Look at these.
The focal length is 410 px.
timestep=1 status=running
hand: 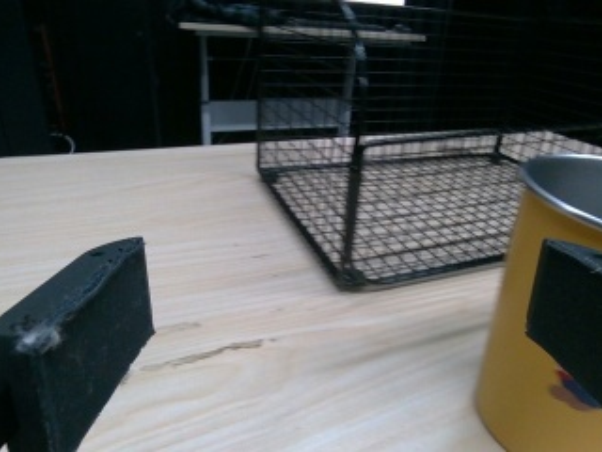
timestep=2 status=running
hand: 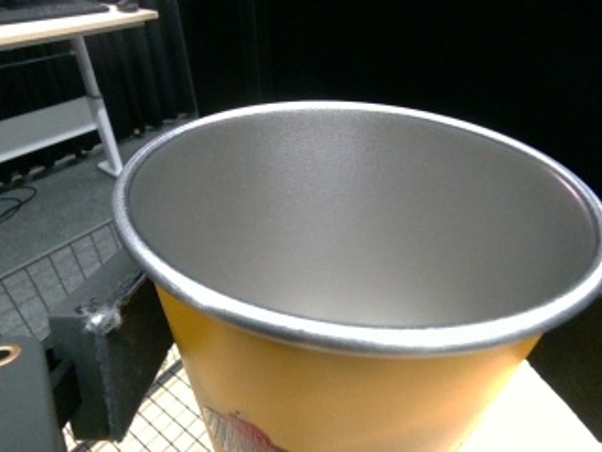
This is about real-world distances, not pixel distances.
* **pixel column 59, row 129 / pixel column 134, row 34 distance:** 67.2 cm.
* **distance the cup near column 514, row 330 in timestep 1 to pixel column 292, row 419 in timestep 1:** 10.0 cm.
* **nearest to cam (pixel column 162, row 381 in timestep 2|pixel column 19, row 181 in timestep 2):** Pixel column 162, row 381 in timestep 2.
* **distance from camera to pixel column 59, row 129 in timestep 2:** 181.5 cm.
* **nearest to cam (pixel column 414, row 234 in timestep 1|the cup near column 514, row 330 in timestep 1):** The cup near column 514, row 330 in timestep 1.
